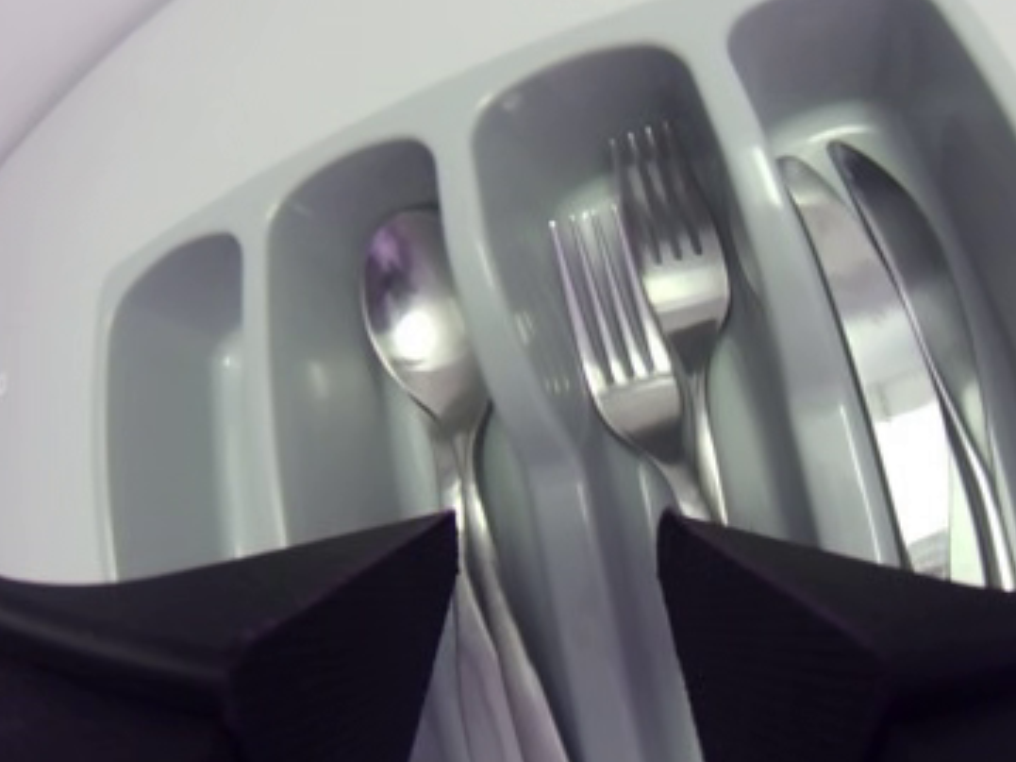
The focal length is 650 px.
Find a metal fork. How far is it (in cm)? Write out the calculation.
Pixel: (626, 361)
Endpoints: (587, 383), (670, 356)
Apparent span = sqrt((670 - 587)^2 + (383 - 356)^2) = 87 px
Actual span: about 2.4 cm
Distance from the camera = focal length * actual span / apparent span = 650 * 2.4 / 87 = 17.9 cm
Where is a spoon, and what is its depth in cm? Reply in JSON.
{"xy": [411, 304], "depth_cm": 18.1}
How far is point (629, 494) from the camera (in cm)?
16.6
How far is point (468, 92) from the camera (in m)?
0.153
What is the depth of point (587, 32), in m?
0.146
